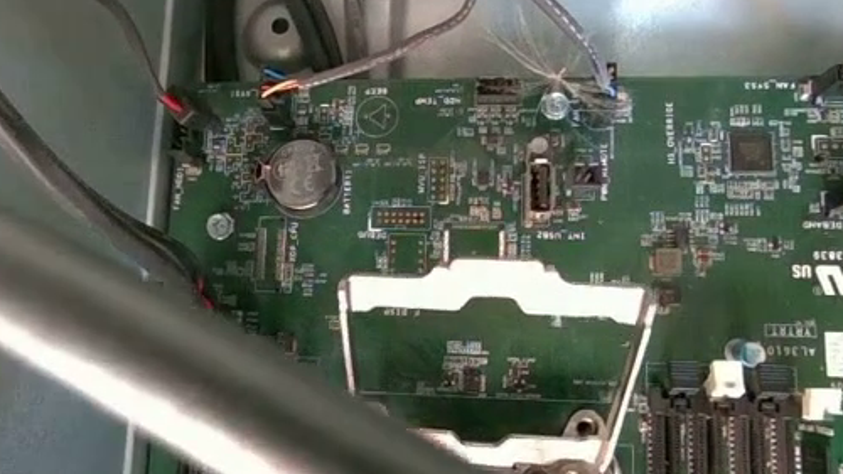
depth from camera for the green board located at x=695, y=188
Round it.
Somewhere near 18cm.
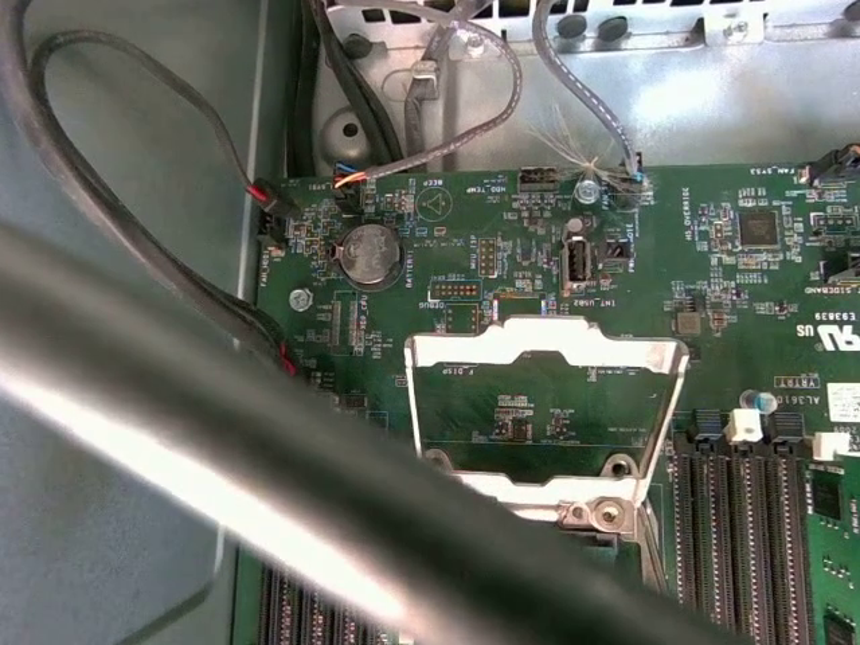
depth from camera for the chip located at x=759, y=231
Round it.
Somewhere near 16cm.
